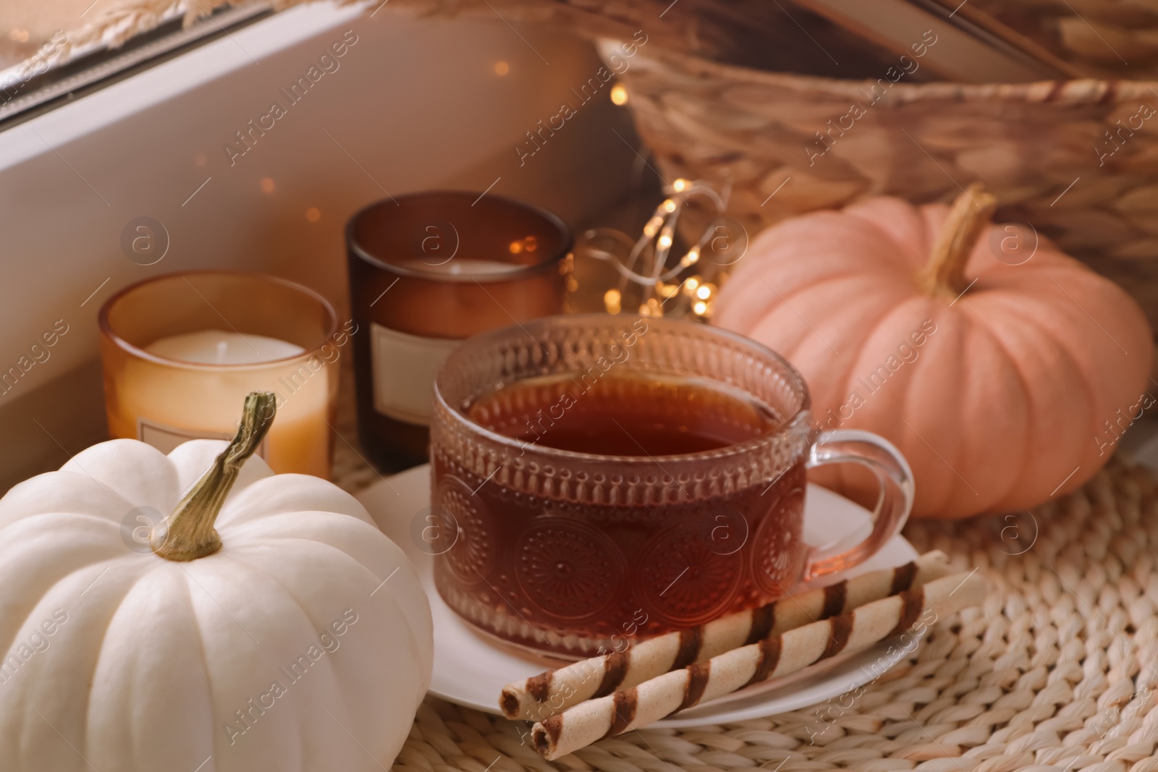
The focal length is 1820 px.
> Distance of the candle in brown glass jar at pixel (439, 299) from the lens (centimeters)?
57.2 cm.
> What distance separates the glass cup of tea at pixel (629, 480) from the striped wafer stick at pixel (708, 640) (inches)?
2.1 in.
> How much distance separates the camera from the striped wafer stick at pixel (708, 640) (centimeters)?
48.9 cm.
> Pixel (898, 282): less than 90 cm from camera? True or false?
True.
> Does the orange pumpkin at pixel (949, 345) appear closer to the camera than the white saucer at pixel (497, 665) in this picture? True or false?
False.
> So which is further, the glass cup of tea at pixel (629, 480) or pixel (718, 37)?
Pixel (718, 37).
